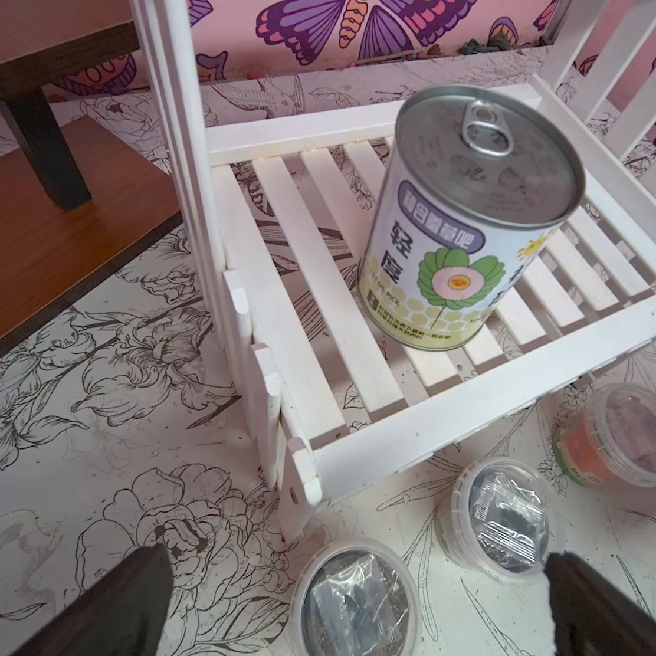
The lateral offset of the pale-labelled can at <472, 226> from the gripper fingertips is 4 cm to the right.
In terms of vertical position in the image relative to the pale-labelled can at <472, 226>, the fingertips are further down.
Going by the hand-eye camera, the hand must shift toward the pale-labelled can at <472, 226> up.
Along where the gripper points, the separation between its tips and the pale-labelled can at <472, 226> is 7 cm.
